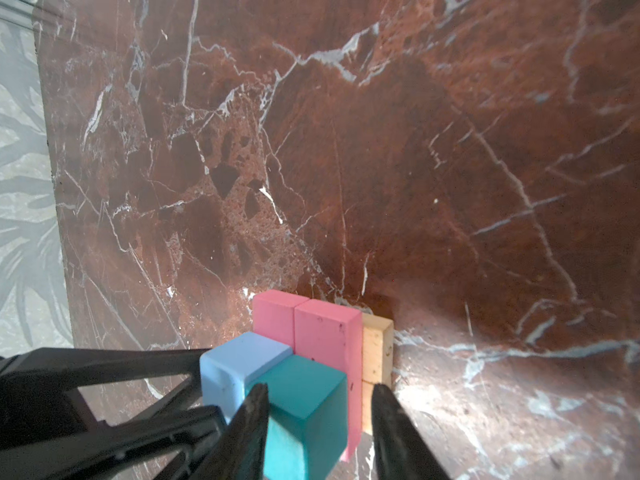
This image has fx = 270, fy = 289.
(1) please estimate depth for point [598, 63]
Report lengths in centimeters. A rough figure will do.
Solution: Point [598, 63] sits about 8 centimeters away.
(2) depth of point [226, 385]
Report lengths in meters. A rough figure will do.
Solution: Close to 0.11 meters.
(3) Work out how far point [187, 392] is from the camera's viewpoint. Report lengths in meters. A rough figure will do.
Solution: Close to 0.13 meters.
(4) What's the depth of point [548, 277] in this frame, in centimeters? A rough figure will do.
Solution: It's about 10 centimeters away.
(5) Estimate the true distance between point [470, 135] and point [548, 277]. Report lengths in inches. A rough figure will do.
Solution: Approximately 2 inches.
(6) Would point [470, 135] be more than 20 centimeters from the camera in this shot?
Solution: no
